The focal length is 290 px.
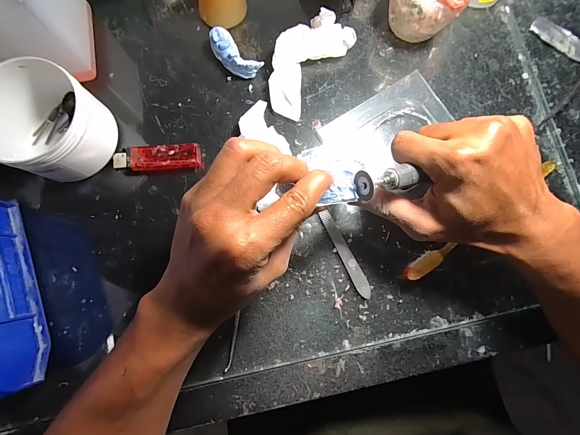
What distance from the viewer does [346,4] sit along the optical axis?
312 millimetres

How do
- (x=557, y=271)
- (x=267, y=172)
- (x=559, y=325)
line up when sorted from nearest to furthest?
(x=267, y=172)
(x=557, y=271)
(x=559, y=325)

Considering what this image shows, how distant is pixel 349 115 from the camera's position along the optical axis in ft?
0.985

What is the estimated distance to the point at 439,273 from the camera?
0.905 feet

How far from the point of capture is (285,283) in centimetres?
27.2

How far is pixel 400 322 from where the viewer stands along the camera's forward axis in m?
0.269

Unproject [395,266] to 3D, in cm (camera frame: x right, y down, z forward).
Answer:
(10.1, 4.7, 27.5)

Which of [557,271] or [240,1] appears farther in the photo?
[240,1]

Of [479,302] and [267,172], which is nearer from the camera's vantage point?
[267,172]

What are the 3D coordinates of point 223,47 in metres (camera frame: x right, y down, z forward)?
(-0.067, -0.172, 0.292)

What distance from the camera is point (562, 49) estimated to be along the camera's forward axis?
312mm

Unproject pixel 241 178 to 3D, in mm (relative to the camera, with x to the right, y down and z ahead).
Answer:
(-27, -22, 162)

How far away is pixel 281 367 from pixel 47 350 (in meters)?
0.209

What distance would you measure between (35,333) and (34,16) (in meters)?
0.264

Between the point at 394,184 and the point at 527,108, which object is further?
the point at 527,108

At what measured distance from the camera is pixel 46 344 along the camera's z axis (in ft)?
0.850

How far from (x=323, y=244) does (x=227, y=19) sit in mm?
256

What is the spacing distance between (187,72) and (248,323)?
26.6 cm

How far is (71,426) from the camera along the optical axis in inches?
7.67

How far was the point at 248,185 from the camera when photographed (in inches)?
6.31

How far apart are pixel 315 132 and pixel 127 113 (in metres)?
0.228

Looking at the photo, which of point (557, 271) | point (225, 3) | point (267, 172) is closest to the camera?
point (267, 172)

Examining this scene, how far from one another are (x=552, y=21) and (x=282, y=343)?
448mm
